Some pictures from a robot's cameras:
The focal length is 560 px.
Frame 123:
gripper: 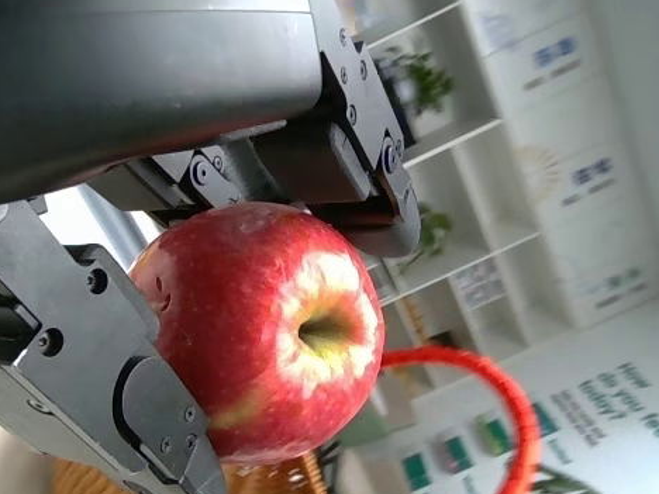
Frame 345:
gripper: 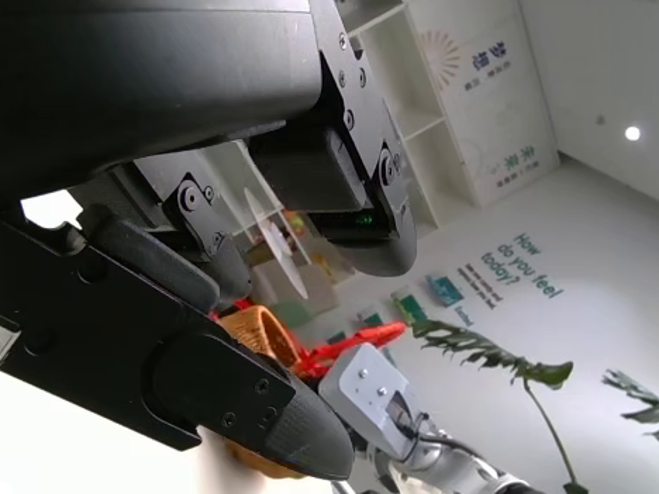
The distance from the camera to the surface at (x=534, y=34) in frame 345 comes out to 366 centimetres.
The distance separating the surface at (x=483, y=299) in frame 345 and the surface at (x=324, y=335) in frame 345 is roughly 116 centimetres.
